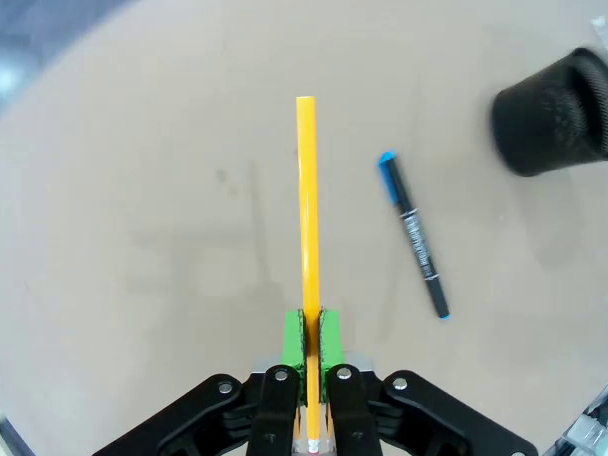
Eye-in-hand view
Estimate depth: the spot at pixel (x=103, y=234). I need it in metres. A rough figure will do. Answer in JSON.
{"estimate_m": 0.24}
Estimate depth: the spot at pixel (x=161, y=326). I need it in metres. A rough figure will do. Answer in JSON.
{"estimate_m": 0.25}
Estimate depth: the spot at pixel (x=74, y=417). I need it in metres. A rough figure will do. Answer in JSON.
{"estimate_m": 0.24}
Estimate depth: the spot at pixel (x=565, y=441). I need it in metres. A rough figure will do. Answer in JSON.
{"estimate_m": 0.43}
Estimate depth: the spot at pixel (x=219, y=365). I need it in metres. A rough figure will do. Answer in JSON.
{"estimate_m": 0.25}
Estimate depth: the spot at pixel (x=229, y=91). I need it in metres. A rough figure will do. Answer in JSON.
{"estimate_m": 0.25}
